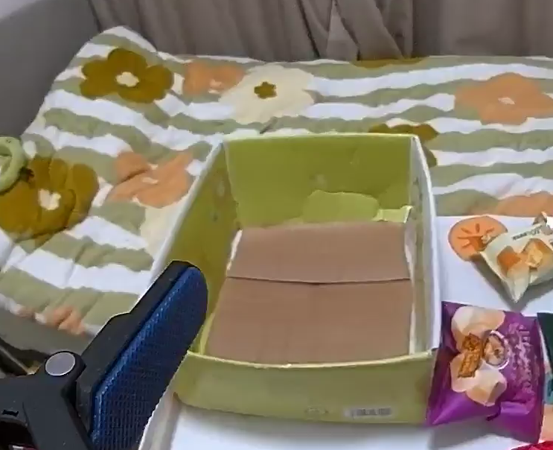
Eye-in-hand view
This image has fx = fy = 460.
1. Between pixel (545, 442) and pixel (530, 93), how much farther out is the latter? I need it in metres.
0.834 m
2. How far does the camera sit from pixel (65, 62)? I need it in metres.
1.435 m
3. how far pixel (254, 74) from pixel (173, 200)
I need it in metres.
0.622 m
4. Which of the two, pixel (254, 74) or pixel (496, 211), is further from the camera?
Pixel (254, 74)
